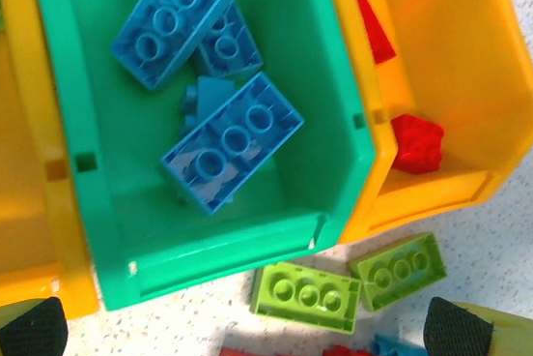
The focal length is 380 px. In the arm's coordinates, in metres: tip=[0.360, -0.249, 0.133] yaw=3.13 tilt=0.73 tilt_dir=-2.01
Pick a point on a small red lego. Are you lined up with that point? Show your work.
Small red lego: at (417, 134)
Spot straight below the gripper: (182, 288)
Error right in the image ≈ 0.153 m
Error up in the image ≈ 0.093 m
Image right, in the arm's axes = (cos(yaw), sin(yaw)) = (cos(3.13), sin(3.13)) = (-1.000, 0.012)
Image up, in the arm's axes = (-sin(yaw), cos(yaw)) = (-0.012, -1.000)
Move = error right · image right + error up · image up = 0.153 · (-1.000, 0.012) + 0.093 · (-0.012, -1.000) = (-0.154, -0.091) m
Target = tip + move = (0.360, -0.249) + (-0.154, -0.091) = (0.206, -0.340) m
Distance to move = √((-0.154)² + (-0.091)²) = 0.179 m
Lined up (within 0.02 m)? 0.179 ≥ 0.02, so no
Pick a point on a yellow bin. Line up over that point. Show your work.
Yellow bin: at (462, 74)
Spot straight below the gripper: (182, 288)
Error right in the image ≈ 0.171 m
Error up in the image ≈ 0.128 m
Image right, in the arm's axes = (cos(yaw), sin(yaw)) = (cos(3.13), sin(3.13)) = (-1.000, 0.012)
Image up, in the arm's axes = (-sin(yaw), cos(yaw)) = (-0.012, -1.000)
Move = error right · image right + error up · image up = 0.171 · (-1.000, 0.012) + 0.128 · (-0.012, -1.000) = (-0.173, -0.126) m
Target = tip + move = (0.360, -0.249) + (-0.173, -0.126) = (0.187, -0.375) m
Distance to move = √((-0.173)² + (-0.126)²) = 0.214 m
Lined up before the move (within 0.02 m)? 0.214 ≥ 0.02, so no
